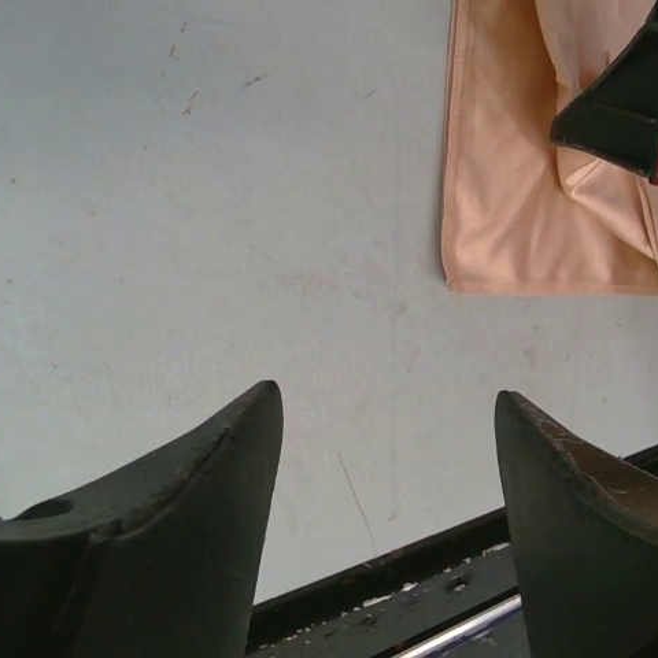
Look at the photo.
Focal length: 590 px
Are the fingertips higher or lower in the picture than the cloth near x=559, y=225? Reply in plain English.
The fingertips are lower in the picture.
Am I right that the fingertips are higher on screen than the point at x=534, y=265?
No.
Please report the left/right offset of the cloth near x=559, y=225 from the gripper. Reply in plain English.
11.3 cm right, approximately.
